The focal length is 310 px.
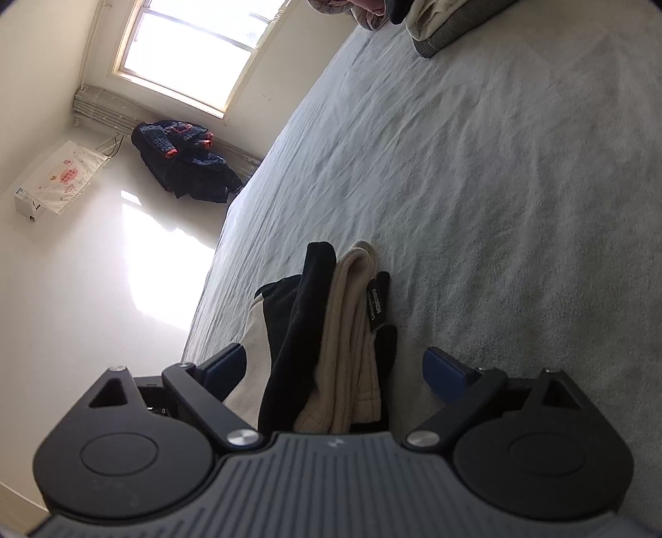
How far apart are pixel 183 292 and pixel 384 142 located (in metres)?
2.20

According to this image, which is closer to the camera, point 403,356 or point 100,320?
point 403,356

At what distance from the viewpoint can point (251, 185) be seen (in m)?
1.58

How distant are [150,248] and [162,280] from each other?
306mm

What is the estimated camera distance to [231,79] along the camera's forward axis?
86.40 inches

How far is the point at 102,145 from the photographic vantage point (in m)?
2.11

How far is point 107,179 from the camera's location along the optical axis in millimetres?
2097

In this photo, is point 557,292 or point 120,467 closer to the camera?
point 120,467

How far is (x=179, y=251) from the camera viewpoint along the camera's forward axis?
7.484ft

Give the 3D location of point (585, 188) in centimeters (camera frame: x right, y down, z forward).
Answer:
(11.0, -3.8, 9.8)

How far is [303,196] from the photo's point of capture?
0.51 m

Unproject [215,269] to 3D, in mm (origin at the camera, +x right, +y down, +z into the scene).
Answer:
(-589, -25, 1460)

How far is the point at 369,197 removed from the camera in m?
0.29

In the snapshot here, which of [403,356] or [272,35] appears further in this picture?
[272,35]

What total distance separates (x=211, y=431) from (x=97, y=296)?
7.558ft

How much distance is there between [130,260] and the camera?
1.98 metres

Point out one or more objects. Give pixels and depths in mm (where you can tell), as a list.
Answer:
- window [195, 54]
- dark jacket [186, 166]: 2289 mm

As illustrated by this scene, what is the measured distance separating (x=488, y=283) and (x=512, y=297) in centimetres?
1.7
